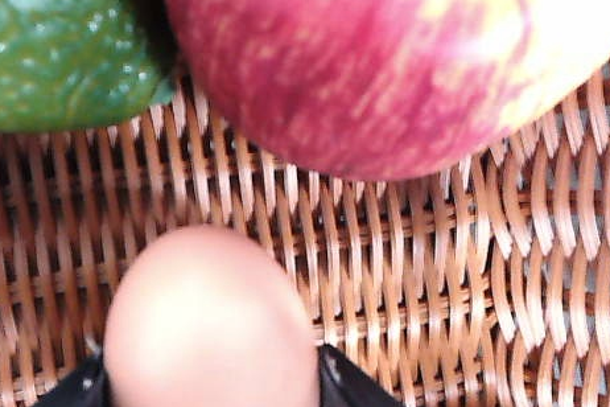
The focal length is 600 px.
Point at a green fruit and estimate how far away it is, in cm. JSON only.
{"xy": [5, 16], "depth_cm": 8.9}
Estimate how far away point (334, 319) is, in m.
0.150
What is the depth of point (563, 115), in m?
0.123
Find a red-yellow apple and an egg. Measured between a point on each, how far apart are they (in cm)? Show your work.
Red-yellow apple: at (375, 40), depth: about 7.0 cm
Egg: at (210, 354), depth: about 10.7 cm
Difference in the image plane: about 4.9 cm
Depth difference = 10.7 - 7.0 = 3.7 cm
Distance = sqrt(difference in the image plane^2 + depth difference^2) = sqrt(4.9^2 + 3.7^2) = 6.1 cm
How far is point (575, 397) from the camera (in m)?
0.132
